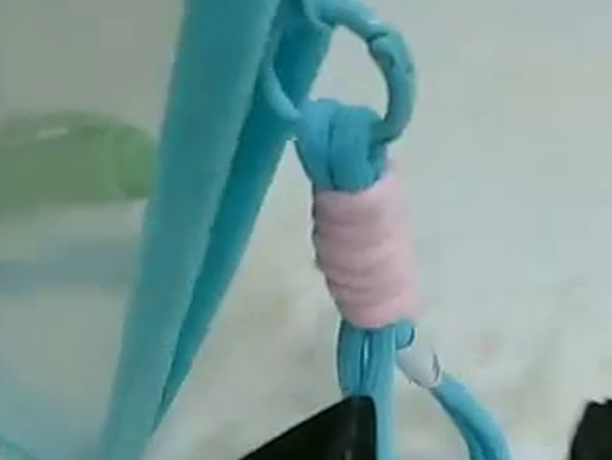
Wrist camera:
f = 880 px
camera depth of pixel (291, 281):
27.4 cm
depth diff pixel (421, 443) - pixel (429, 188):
-7.4 cm
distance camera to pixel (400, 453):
22.2 cm
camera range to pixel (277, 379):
24.7 cm
